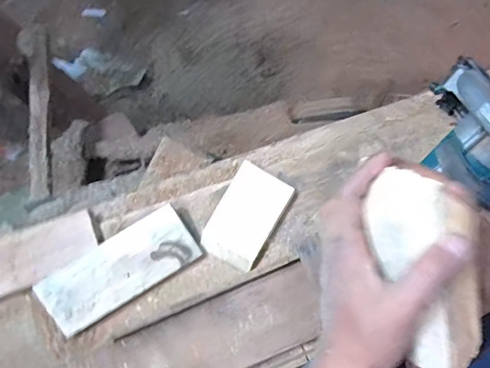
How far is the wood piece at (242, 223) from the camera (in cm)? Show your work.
Edge pixels: (271, 174), (221, 261)
Physical size ~ 18.0 cm
Apparent size = sqrt((271 - 221)**2 + (261 - 174)**2) = 100 px
Focal length ~ 460 px
Distance = focal length * physical size / apparent size = 460 * 18.0 / 100 = 82.8 cm
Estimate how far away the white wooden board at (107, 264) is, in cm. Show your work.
Edge pixels: (48, 314), (187, 228)
Physical size ~ 28.7 cm
Apparent size = sqrt((187 - 48)**2 + (314 - 228)**2) = 163 px
Distance = focal length * physical size / apparent size = 460 * 28.7 / 163 = 81.0 cm
